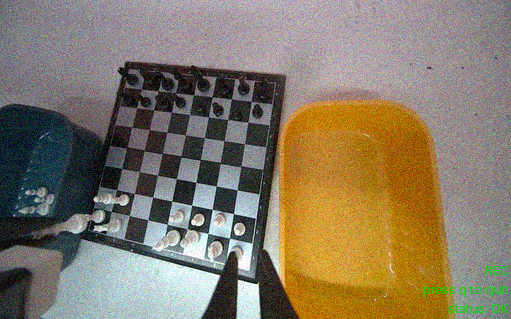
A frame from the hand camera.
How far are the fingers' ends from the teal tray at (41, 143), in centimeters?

44.5cm.

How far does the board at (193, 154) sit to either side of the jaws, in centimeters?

Left: 7.7cm.

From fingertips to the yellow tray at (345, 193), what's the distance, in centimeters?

21.5cm.

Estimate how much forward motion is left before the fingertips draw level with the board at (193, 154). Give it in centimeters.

18.8cm.

